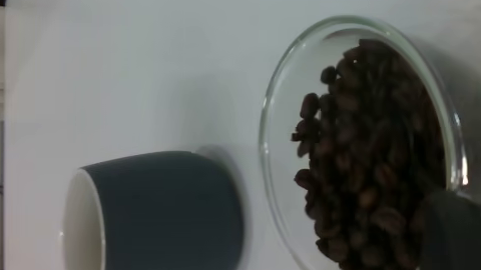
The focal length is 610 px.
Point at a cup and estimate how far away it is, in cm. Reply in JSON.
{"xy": [153, 228], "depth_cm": 33.5}
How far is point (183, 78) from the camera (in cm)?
44.5
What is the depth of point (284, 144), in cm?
23.4
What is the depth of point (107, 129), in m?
0.570
